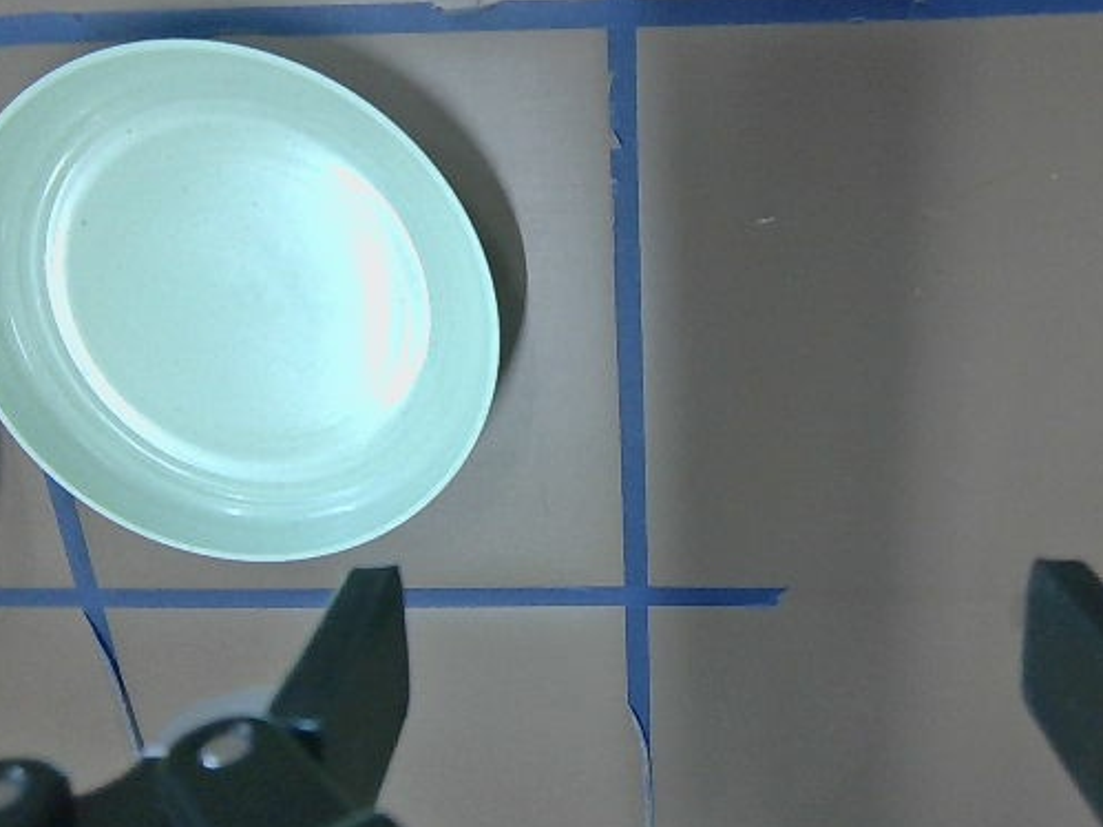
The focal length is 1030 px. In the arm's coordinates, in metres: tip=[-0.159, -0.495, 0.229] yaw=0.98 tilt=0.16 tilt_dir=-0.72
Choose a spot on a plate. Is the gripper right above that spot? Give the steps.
Plate: at (219, 284)
Going straight down, the gripper lands at: (695, 217)
Offset right in the picture ≈ -0.176 m
Offset up in the picture ≈ -0.021 m
Picture right, in the arm's axes = (cos(yaw), sin(yaw)) = (cos(0.98), sin(0.98)) = (0.557, 0.830)
Picture up, in the arm's axes = (-sin(yaw), cos(yaw)) = (-0.830, 0.557)
Move = offset right * picture right + offset up * picture up = -0.176 * (0.557, 0.830) + (-0.021) * (-0.830, 0.557) = (-0.081, -0.158) m
New position = tip + move = (-0.159, -0.495) + (-0.081, -0.158) = (-0.240, -0.653) m
Length of the move = sqrt((-0.081)^2 + (-0.158)^2) = 0.178 m
Lined up (within 0.02 m)? 0.178 >= 0.02, so no
